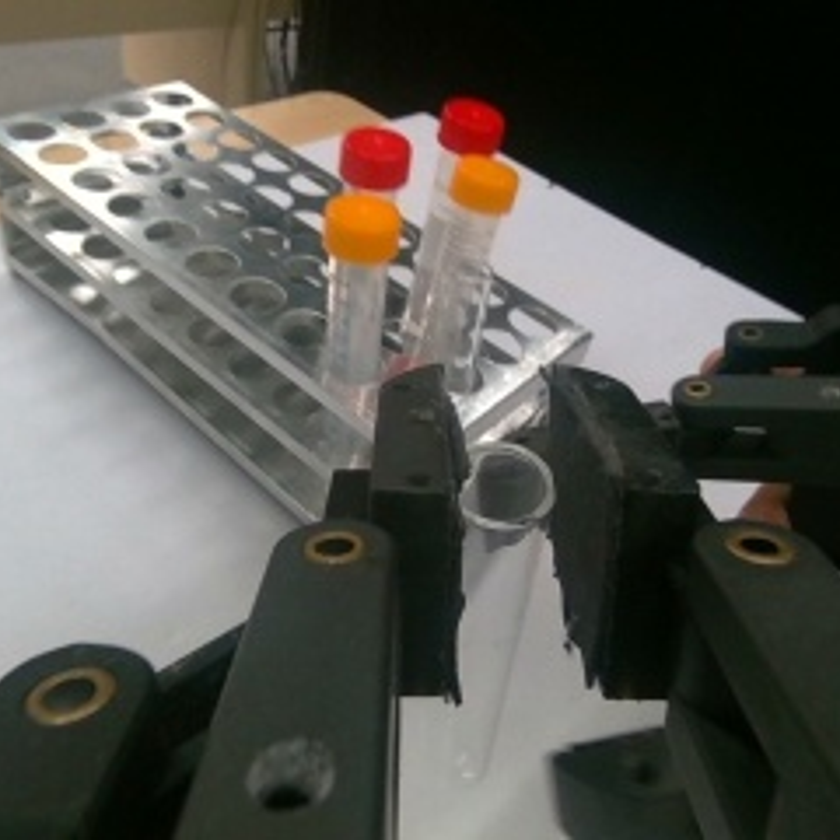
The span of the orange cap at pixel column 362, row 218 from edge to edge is 0.02 meters.
